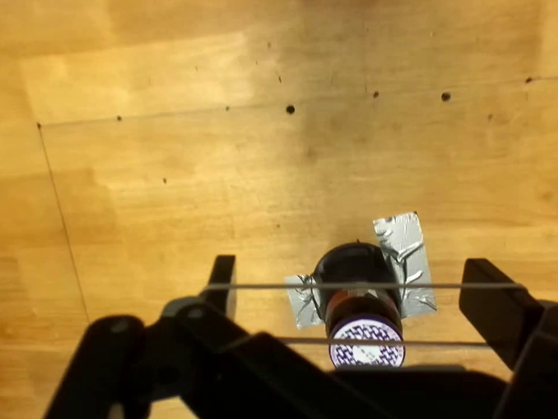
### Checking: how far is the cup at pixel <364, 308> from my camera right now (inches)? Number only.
14.7

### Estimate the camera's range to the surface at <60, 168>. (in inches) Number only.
20.3

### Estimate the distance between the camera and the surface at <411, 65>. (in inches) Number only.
17.0

